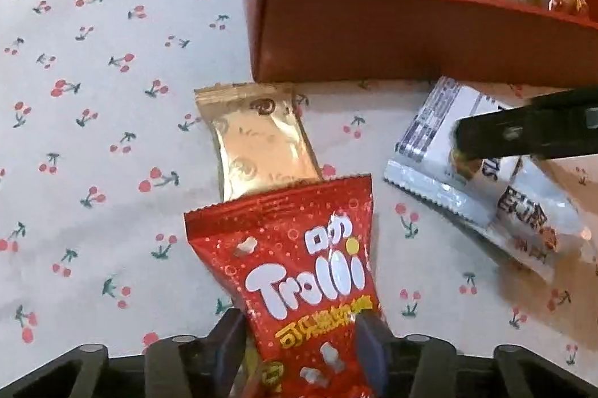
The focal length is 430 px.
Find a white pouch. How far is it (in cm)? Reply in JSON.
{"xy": [533, 214], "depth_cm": 19.7}
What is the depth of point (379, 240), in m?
0.20
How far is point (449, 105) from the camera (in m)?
0.21
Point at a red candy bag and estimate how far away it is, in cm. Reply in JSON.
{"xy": [305, 288], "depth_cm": 15.1}
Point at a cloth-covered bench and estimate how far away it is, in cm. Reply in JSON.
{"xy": [37, 135], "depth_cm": 18.9}
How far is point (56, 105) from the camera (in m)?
0.20
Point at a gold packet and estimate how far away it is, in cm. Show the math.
Location: (262, 140)
Opposite edges: (216, 147), (300, 123)
Span in pixels = √((300 − 216)² + (147 − 123)²) = 87 px
True span ≈ 4.2 cm
Distance from the camera = focal length × true span / span in pixels = 430 × 4.2 / 87 = 20.8 cm
